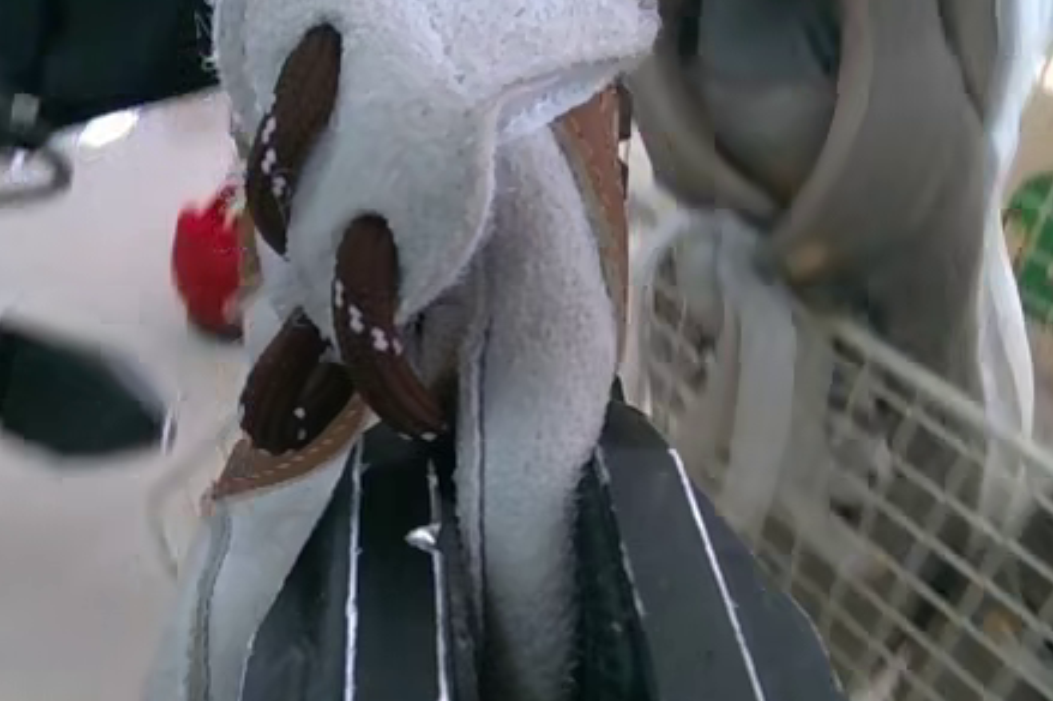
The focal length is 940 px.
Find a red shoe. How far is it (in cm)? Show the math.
Pixel: (207, 246)
Opposite edges: (207, 205), (207, 334)
Apparent size = 334 - 205 = 129 px
Real size ≈ 6.7 cm
Distance from the camera = focal length × real size / apparent size = 940 × 6.7 / 129 = 48.8 cm
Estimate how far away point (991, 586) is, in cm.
20.4
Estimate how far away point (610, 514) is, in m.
0.066
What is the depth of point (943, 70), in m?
0.176
